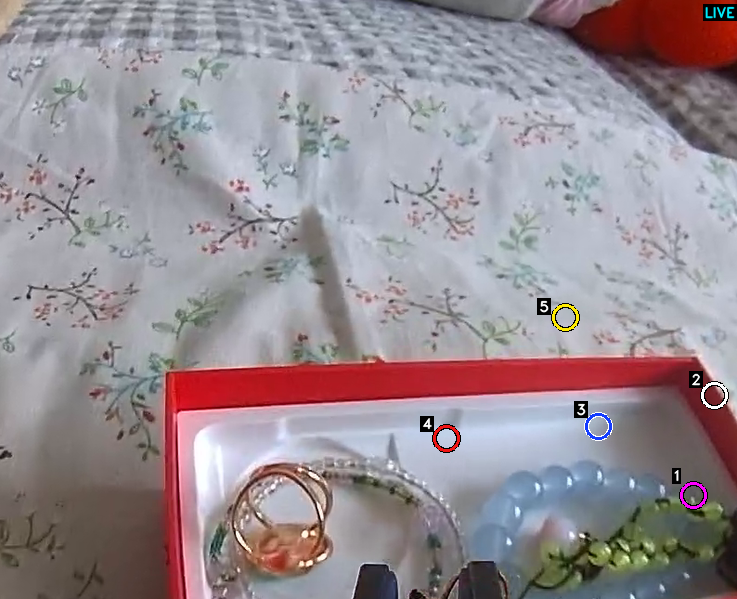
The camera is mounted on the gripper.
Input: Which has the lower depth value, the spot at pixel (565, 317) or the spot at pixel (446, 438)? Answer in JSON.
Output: {"answer": "spot at pixel (446, 438)"}
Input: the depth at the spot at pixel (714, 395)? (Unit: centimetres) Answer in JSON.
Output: {"answer_cm": 21}
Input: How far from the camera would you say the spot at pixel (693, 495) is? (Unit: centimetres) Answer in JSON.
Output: {"answer_cm": 19}
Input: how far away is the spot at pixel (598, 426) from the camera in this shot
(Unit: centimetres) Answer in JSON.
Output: {"answer_cm": 21}
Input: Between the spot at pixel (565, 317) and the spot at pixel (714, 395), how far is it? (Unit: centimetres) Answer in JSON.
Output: {"answer_cm": 12}
